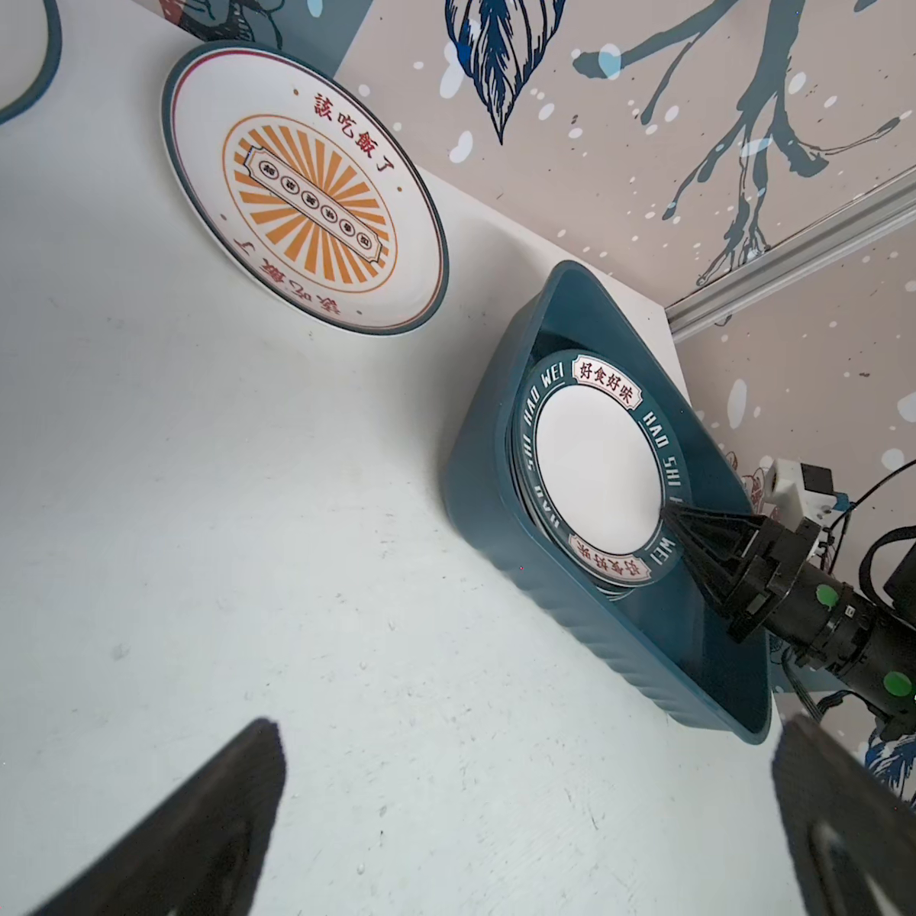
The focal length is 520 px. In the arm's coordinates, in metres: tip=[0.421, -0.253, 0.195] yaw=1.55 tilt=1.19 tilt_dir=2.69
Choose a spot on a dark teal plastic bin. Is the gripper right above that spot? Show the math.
Dark teal plastic bin: at (690, 685)
Where the gripper would land: (183, 764)
Offset right in the picture ≈ 0.274 m
Offset up in the picture ≈ 0.045 m
Picture right, in the arm's axes = (cos(yaw), sin(yaw)) = (cos(1.55), sin(1.55)) = (0.021, 1.000)
Picture up, in the arm's axes = (-sin(yaw), cos(yaw)) = (-1.000, 0.021)
Move = offset right × picture right + offset up × picture up = 0.274 × (0.021, 1.000) + 0.045 × (-1.000, 0.021) = (-0.039, 0.275) m
Goal = tip + move = (0.421, -0.253) + (-0.039, 0.275) = (0.382, 0.022) m
Distance to move = √((-0.039)² + 0.275²) = 0.278 m
Lined up (within 0.02 m)? 0.278 ≥ 0.02, so no
